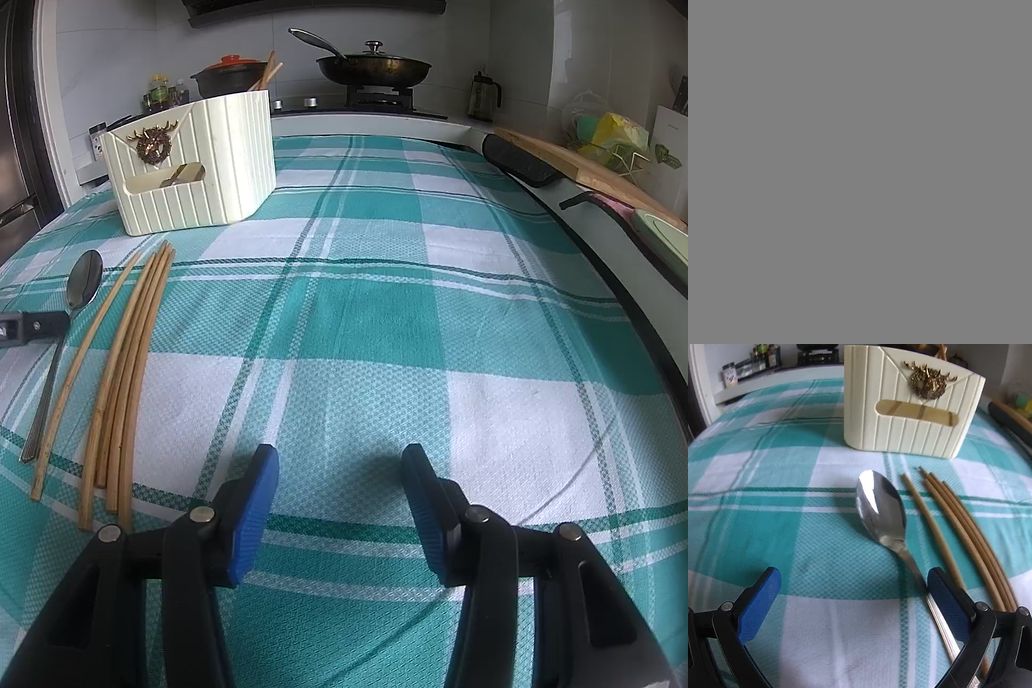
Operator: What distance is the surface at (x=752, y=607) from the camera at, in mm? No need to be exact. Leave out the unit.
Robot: 65
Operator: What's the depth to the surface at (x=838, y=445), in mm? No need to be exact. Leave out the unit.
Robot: 205
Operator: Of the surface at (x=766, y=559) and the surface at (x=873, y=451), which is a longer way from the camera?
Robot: surface at (x=873, y=451)
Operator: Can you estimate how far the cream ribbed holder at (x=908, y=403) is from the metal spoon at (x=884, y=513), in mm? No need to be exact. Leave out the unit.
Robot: 119
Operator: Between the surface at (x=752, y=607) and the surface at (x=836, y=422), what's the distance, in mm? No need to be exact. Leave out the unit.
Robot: 263
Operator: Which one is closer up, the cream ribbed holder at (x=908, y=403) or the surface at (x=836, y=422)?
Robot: cream ribbed holder at (x=908, y=403)
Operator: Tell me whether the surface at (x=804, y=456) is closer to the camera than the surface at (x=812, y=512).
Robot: nope
